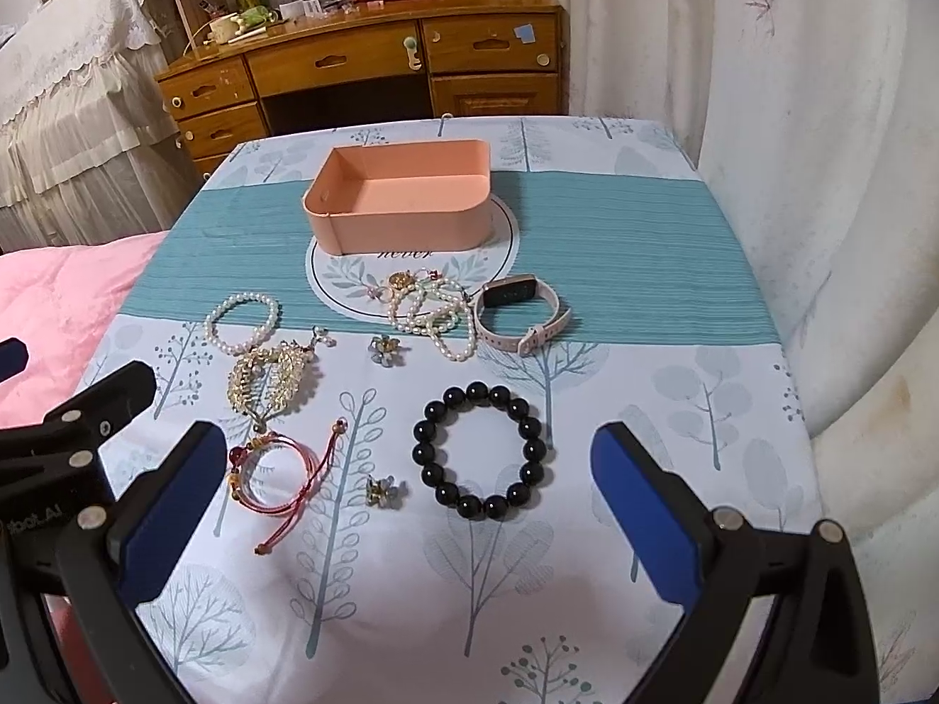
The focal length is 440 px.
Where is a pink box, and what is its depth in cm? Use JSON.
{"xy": [401, 195], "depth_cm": 46.1}
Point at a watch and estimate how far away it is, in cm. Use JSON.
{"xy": [523, 288], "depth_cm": 32.9}
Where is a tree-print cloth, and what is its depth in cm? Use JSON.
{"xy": [413, 617], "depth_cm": 19.9}
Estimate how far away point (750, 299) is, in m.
0.296
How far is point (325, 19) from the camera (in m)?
0.988
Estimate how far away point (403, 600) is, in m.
0.207
